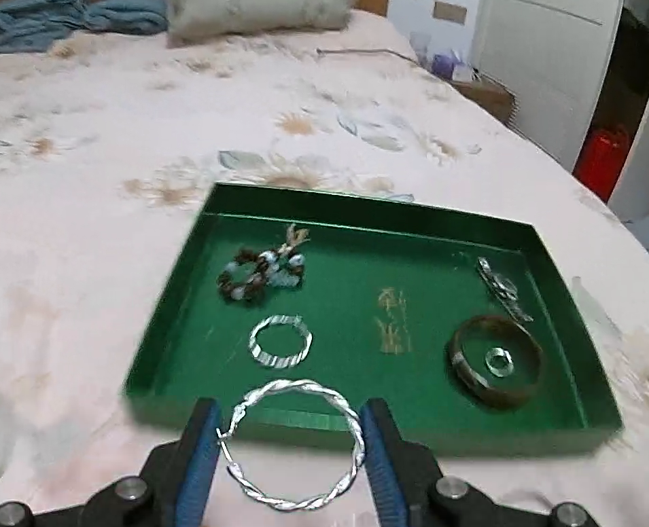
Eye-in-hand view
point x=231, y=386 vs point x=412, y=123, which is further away Point x=412, y=123.
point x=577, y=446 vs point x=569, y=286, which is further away Point x=569, y=286.
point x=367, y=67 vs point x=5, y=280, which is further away Point x=367, y=67.
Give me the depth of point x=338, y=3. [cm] 104.8 centimetres.
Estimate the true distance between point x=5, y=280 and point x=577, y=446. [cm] 43.7 centimetres.
